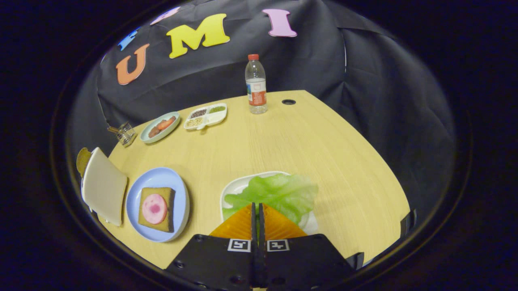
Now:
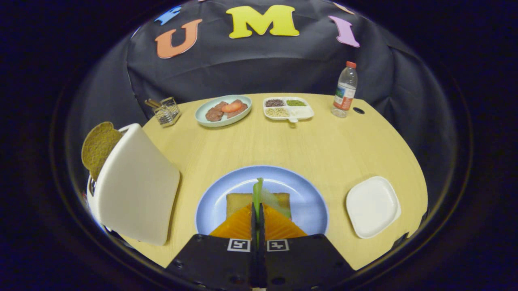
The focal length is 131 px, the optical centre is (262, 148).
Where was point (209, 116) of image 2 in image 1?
[150, 134]
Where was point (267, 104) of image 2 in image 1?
[192, 116]
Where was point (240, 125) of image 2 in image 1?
[168, 138]
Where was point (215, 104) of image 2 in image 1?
[158, 122]
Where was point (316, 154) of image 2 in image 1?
[209, 156]
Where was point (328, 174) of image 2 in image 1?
[212, 174]
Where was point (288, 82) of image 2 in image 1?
[224, 89]
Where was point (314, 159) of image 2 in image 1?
[205, 161]
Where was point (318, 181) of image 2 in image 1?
[201, 181]
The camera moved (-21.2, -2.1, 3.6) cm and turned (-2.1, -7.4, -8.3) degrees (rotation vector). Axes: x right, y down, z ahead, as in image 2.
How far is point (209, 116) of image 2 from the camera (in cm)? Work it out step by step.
Match in image 1: (150, 134)
Lens distortion: too large to triangulate
Depth ≈ 40.6 cm
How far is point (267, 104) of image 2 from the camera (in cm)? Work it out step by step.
Match in image 1: (192, 116)
Lens distortion: too large to triangulate
Depth ≈ 43.8 cm
